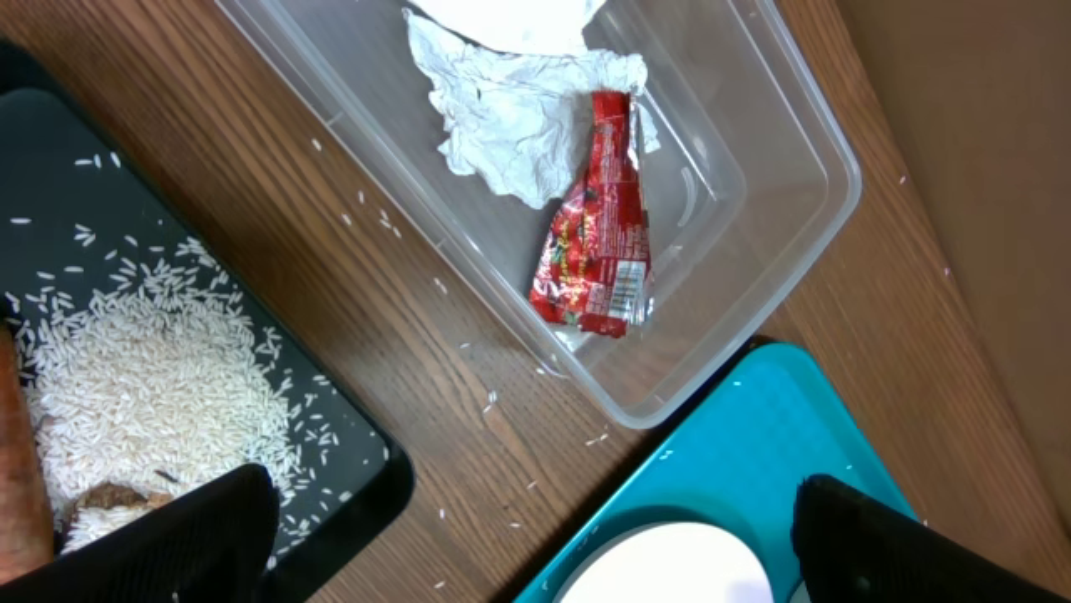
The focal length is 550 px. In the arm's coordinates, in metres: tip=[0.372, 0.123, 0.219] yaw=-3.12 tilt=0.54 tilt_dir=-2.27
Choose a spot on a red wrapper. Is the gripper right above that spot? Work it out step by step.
Red wrapper: at (593, 273)
Going straight down, the gripper lands at: (387, 340)
Offset right in the picture ≈ 0.113 m
Offset up in the picture ≈ 0.038 m
Picture right, in the arm's axes = (cos(yaw), sin(yaw)) = (cos(-3.12), sin(-3.12)) = (-1.000, -0.022)
Picture up, in the arm's axes = (-sin(yaw), cos(yaw)) = (0.022, -1.000)
Move = offset right × picture right + offset up × picture up = 0.113 × (-1.000, -0.022) + 0.038 × (0.022, -1.000) = (-0.112, -0.040) m
New position = tip + move = (0.372, 0.123) + (-0.112, -0.040) = (0.260, 0.083) m
Length of the move = √((-0.112)² + (-0.040)²) = 0.119 m
Lined up (within 0.02 m)? 0.119 ≥ 0.02, so no
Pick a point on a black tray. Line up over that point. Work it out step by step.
Black tray: at (61, 193)
Going straight down, the gripper lands at: (387, 340)
Offset right in the picture ≈ -0.143 m
Offset up in the picture ≈ 0.072 m
Picture right, in the arm's axes = (cos(yaw), sin(yaw)) = (cos(-3.12), sin(-3.12)) = (-1.000, -0.022)
Picture up, in the arm's axes = (-sin(yaw), cos(yaw)) = (0.022, -1.000)
Move = offset right × picture right + offset up × picture up = -0.143 × (-1.000, -0.022) + 0.072 × (0.022, -1.000) = (0.145, -0.069) m
New position = tip + move = (0.372, 0.123) + (0.145, -0.069) = (0.517, 0.054) m
Length of the move = √(0.145² + (-0.069)²) = 0.161 m
Lined up already (within 0.02 m)? 0.161 ≥ 0.02, so no
